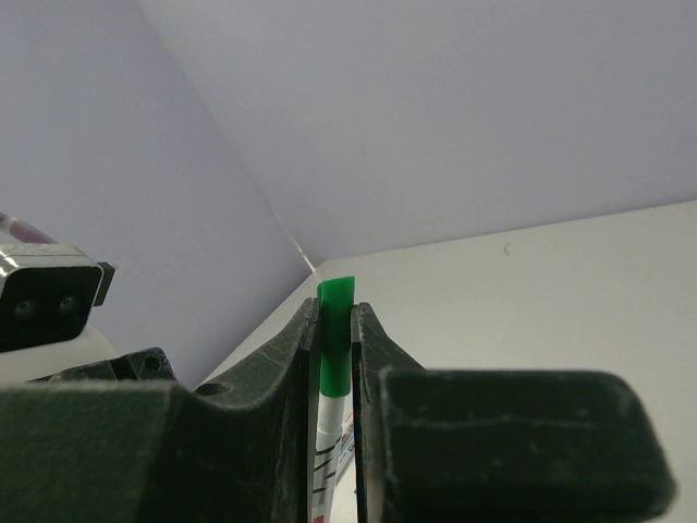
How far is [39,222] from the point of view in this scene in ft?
2.228

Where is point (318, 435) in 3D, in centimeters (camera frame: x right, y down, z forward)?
(-1.3, 6.2, 14.9)

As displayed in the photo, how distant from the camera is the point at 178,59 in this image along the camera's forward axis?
0.868 metres

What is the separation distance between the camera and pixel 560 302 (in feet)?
1.615

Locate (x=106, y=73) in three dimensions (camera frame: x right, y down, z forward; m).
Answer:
(-0.457, -0.337, 0.772)

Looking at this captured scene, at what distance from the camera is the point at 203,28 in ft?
2.565

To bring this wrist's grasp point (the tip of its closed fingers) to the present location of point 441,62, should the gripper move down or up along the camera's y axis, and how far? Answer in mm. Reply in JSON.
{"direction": "up", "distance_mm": 290}

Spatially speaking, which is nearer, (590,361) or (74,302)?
(74,302)

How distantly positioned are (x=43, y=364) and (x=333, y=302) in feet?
0.456

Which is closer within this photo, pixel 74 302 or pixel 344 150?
pixel 74 302

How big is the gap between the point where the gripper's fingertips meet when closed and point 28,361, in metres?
0.146

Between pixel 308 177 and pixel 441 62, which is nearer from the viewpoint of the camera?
pixel 441 62

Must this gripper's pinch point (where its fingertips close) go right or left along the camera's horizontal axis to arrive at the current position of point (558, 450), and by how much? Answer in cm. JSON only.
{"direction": "right", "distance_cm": 1.8}

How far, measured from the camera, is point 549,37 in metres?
0.508

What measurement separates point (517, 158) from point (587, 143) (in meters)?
0.093

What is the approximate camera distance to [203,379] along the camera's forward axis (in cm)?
84.3

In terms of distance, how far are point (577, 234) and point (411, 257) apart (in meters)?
0.293

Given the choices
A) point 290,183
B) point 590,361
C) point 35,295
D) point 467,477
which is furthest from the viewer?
point 290,183

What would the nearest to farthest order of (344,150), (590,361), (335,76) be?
1. (590,361)
2. (335,76)
3. (344,150)

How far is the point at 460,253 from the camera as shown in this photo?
0.714m

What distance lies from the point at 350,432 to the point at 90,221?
1.899 ft

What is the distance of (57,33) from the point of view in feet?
2.367

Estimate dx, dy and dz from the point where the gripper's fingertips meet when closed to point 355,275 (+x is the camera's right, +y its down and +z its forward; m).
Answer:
(0.001, 0.017, 0.710)

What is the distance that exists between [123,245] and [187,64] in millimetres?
387

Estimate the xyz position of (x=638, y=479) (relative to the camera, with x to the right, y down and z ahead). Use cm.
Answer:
(2.0, 1.5, 2.9)

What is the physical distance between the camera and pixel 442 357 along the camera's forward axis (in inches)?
20.15

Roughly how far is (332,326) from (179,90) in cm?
88.7
